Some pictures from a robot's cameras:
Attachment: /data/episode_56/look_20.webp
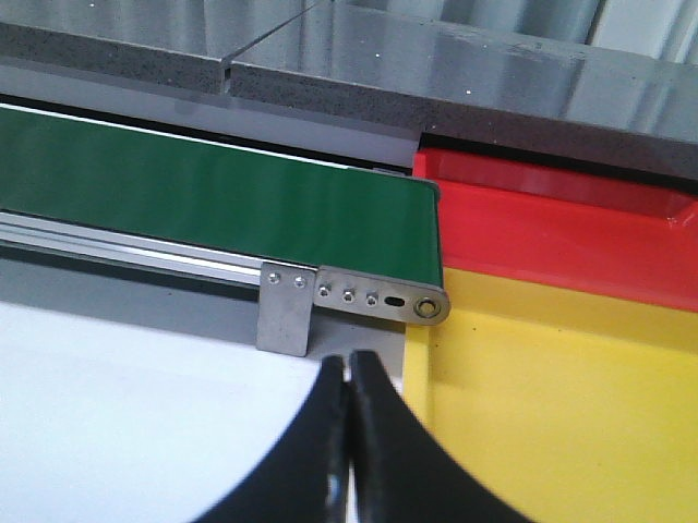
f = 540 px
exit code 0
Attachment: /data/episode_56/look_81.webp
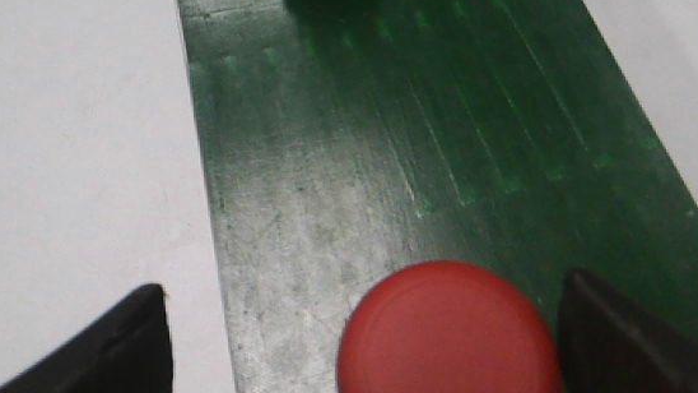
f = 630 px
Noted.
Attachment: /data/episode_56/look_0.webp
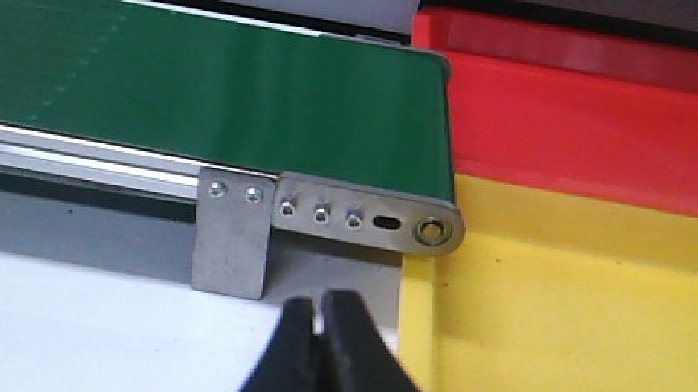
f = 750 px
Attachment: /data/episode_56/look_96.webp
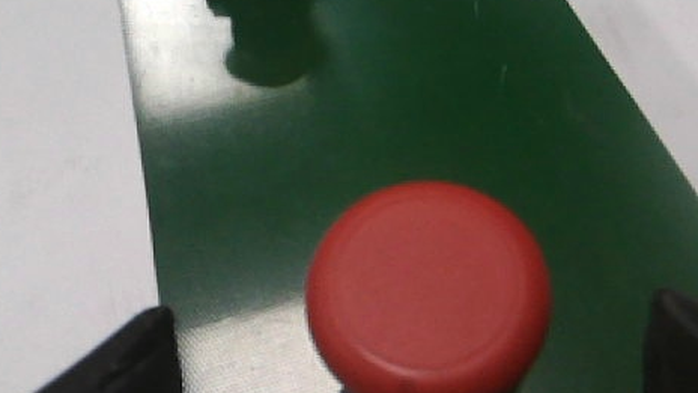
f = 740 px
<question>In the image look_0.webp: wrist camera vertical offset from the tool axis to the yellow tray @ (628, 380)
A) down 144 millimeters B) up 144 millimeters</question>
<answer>A</answer>
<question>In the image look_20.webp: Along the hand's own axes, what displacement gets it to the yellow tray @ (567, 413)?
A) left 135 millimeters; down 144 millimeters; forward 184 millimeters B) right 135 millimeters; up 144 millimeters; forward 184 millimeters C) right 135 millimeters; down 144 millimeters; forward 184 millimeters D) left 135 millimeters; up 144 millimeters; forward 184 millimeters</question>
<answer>C</answer>
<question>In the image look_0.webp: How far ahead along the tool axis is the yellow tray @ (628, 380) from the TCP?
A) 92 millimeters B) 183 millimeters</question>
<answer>B</answer>
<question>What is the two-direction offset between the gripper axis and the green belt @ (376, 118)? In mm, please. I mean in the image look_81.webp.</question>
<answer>right 2 millimeters; up 7 millimeters</answer>
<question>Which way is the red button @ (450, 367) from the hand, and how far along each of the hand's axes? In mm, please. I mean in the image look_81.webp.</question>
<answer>right 13 millimeters; down 1 millimeter; back 9 millimeters</answer>
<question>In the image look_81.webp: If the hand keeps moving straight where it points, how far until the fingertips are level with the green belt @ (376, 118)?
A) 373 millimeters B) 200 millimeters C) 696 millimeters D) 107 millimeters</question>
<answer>D</answer>
